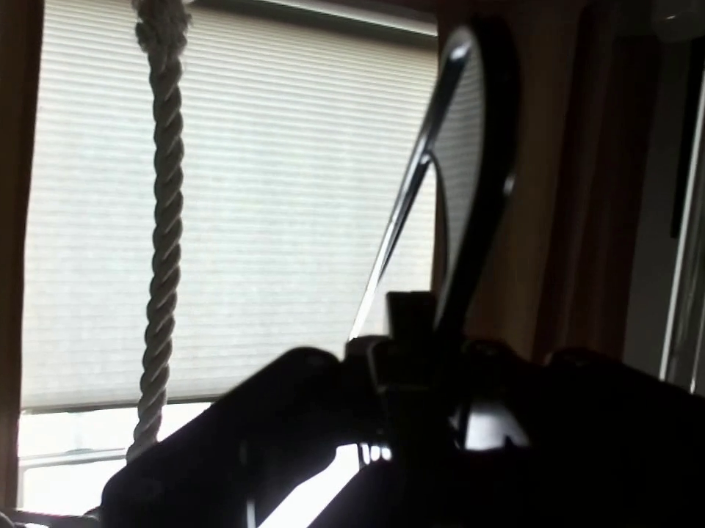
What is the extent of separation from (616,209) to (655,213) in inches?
7.84

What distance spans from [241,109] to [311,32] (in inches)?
9.67

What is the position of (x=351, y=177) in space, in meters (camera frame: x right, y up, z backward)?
(-0.004, 0.197, -1.219)

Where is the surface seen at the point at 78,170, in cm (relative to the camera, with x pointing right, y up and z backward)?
(-49.7, 17.1, -94.5)

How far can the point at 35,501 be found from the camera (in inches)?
43.24

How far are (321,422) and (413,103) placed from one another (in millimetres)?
1253

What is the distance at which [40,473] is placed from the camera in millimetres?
1084

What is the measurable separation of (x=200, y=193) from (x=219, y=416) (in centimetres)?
101.3

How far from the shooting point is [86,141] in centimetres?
94.3

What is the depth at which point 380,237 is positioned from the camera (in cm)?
127.4

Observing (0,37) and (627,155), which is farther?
(627,155)

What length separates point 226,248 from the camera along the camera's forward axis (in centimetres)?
110.2

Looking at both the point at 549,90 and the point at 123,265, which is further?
the point at 549,90

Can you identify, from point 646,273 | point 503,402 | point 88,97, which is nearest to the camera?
point 503,402

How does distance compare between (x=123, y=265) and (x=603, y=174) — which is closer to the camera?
(x=123, y=265)

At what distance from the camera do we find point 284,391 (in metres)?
0.107

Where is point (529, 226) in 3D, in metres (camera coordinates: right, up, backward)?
(0.370, 0.079, -1.164)

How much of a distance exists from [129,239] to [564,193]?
3.011 ft

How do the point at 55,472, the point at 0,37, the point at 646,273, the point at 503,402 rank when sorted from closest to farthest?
the point at 503,402 → the point at 0,37 → the point at 55,472 → the point at 646,273

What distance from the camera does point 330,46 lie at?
1181 mm

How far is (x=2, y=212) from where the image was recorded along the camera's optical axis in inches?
31.69

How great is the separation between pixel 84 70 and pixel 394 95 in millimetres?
668

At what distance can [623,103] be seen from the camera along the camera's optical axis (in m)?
1.380
